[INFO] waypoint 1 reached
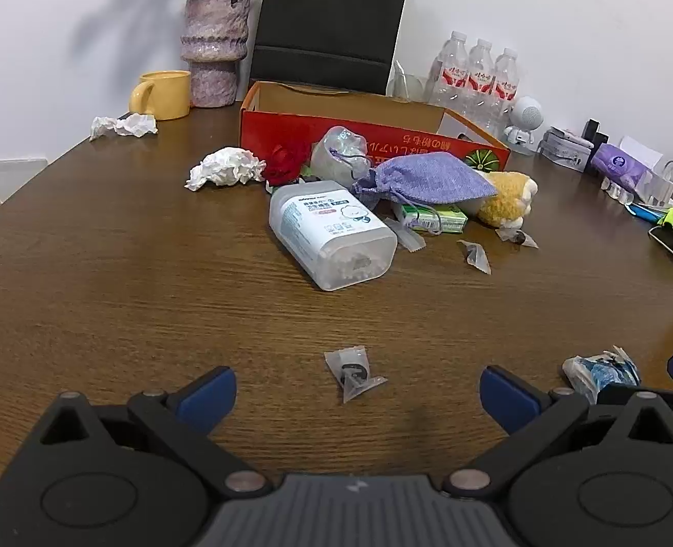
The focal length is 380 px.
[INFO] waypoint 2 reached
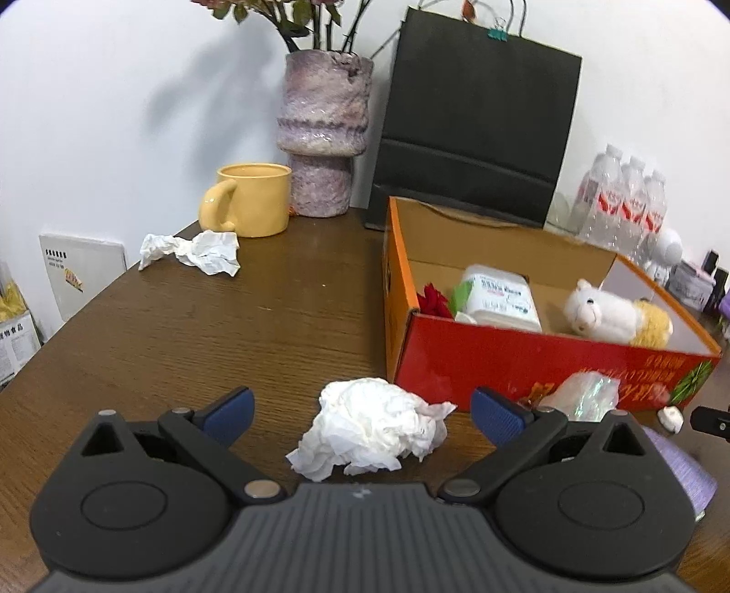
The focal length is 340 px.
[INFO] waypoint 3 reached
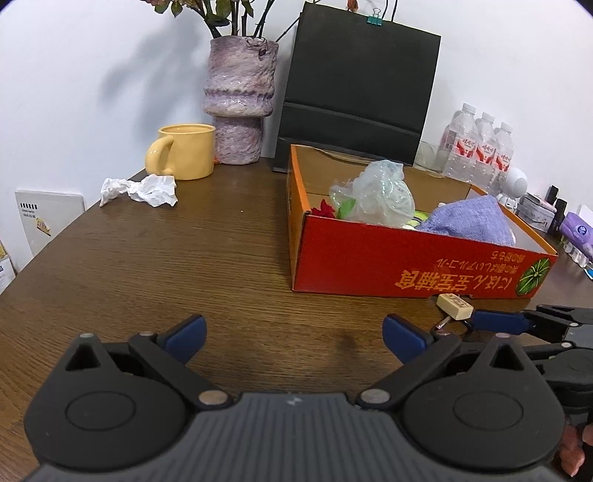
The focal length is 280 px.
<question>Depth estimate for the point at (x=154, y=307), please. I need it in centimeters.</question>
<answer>19</answer>
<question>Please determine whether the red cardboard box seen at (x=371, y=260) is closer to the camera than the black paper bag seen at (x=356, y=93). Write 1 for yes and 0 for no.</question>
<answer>1</answer>
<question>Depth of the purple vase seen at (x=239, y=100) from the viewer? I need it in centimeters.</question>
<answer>42</answer>
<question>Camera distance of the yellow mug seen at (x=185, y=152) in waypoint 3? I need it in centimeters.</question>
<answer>38</answer>
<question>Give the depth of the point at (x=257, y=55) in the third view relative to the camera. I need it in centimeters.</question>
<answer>38</answer>
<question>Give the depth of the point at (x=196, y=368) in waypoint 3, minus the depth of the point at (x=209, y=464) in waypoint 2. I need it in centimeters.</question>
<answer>9</answer>
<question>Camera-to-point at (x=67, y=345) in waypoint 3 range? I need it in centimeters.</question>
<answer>14</answer>
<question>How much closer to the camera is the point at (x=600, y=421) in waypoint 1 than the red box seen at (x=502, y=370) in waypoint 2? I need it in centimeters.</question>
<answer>11</answer>
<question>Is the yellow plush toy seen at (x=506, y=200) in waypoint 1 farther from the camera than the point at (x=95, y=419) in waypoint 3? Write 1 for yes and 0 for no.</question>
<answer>1</answer>
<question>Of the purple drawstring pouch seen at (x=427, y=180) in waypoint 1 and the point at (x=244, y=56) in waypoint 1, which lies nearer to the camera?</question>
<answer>purple drawstring pouch seen at (x=427, y=180) in waypoint 1</answer>
